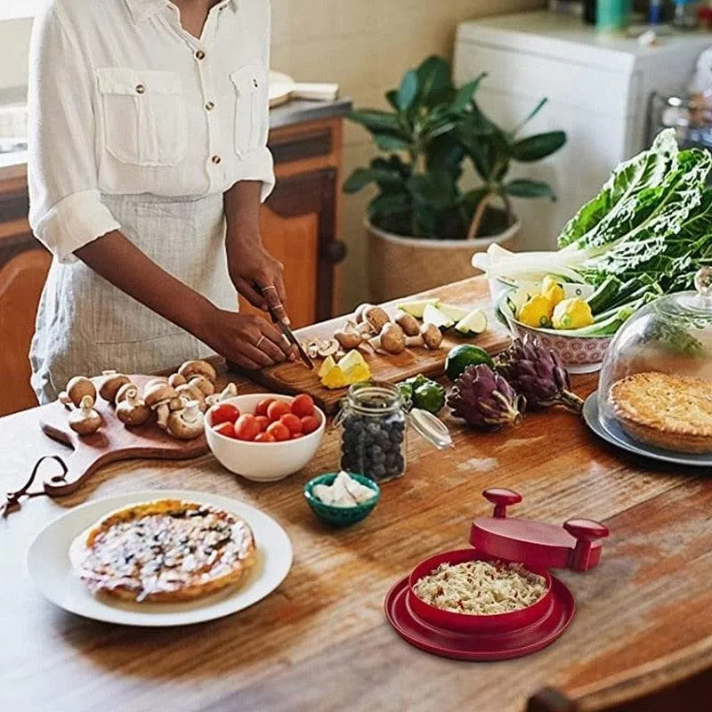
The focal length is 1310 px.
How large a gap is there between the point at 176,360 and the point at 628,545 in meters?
0.93

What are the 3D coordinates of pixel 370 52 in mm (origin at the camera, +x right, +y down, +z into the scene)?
(43, -885, 3807)

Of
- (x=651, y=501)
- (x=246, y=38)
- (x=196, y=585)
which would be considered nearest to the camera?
(x=196, y=585)

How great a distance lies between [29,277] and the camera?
274 centimetres

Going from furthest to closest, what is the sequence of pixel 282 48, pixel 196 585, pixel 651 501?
pixel 282 48 → pixel 651 501 → pixel 196 585

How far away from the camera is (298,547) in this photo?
1451mm

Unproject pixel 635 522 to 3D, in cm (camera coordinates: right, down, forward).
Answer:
(33, 19, 152)

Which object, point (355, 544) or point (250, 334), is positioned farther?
point (250, 334)

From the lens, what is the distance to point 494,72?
12.6 feet

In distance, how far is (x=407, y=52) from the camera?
3.89 m

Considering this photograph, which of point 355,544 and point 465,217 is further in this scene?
point 465,217

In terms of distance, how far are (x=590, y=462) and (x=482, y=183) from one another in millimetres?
2428

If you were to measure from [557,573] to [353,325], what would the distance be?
0.67 m

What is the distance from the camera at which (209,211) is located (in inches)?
85.6

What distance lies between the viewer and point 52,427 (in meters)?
1.67

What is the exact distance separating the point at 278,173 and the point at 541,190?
845 mm

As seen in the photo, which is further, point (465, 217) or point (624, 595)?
point (465, 217)

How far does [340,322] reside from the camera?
2055mm

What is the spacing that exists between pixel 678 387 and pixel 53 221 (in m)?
0.92

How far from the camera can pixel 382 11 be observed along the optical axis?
379cm

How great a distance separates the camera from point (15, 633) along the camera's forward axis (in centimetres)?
128

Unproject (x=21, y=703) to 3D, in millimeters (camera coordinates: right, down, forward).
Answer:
(-300, 312, 1175)

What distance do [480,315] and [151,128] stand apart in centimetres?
58
